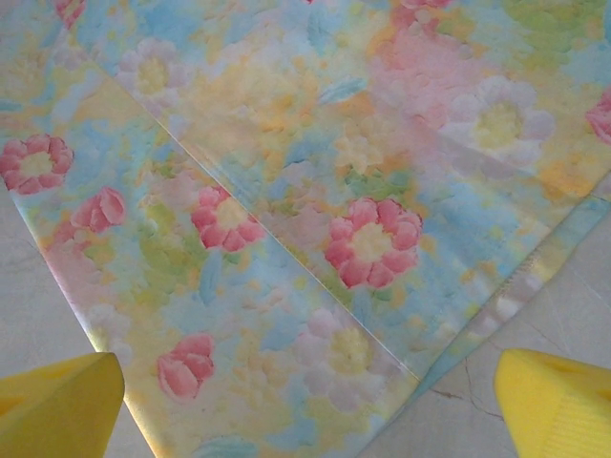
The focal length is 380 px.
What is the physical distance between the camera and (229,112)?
223 millimetres

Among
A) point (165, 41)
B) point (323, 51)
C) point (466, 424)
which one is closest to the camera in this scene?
point (466, 424)

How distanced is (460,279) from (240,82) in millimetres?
165

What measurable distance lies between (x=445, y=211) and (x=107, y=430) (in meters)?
0.161

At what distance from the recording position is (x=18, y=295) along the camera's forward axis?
234 millimetres

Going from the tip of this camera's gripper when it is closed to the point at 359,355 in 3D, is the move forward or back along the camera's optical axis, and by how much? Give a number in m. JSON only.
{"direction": "forward", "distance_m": 0.087}

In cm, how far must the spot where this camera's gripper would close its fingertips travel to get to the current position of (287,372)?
10.0

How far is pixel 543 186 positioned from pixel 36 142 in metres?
0.308

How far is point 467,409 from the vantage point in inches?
6.49

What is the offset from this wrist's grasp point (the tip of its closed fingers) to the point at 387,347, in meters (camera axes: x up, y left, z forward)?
(-0.021, -0.039, 0.085)

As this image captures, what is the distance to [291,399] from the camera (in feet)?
0.600

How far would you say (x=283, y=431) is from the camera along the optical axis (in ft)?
0.594

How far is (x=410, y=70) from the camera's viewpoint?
20.1 cm

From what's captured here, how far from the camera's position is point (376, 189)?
0.633 ft

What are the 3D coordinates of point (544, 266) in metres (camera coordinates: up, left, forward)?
(-0.016, -0.110, 0.168)

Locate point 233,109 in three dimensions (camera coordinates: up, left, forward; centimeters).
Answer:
(7.2, 4.0, 22.2)

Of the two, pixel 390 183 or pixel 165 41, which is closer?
pixel 390 183

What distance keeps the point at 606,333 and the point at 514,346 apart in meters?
0.037

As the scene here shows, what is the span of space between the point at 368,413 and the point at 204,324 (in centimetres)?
9.4

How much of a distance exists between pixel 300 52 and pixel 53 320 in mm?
218

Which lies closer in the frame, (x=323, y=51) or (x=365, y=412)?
(x=365, y=412)

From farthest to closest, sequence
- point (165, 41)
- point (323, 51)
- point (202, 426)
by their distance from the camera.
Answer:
point (165, 41)
point (323, 51)
point (202, 426)

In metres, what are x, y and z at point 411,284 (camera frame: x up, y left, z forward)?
(-0.026, -0.053, 0.180)

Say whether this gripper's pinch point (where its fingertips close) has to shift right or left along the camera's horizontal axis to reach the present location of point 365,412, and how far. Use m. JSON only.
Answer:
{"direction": "right", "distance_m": 0.028}

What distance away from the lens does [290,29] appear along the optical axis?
223mm

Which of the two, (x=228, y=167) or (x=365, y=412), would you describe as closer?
(x=365, y=412)

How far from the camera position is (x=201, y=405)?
19.3 centimetres
